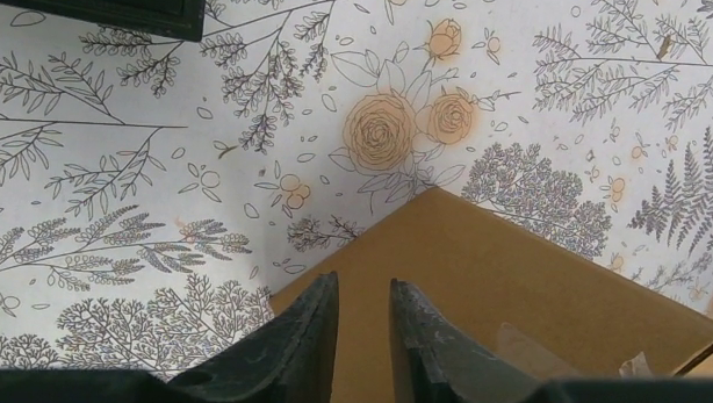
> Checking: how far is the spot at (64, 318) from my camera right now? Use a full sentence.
The distance from the camera to the spot at (64, 318) is 22.1 cm.
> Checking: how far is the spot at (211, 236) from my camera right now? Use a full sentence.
The distance from the camera to the spot at (211, 236) is 23.5 cm.
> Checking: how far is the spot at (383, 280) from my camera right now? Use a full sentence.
The distance from the camera to the spot at (383, 280) is 22.2 cm.
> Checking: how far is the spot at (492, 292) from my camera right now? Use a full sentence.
The distance from the camera to the spot at (492, 292) is 18.3 cm.
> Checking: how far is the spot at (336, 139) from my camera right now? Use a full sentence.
The distance from the camera to the spot at (336, 139) is 24.5 cm.
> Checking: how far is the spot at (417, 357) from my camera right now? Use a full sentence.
The distance from the camera to the spot at (417, 357) is 8.4 cm.
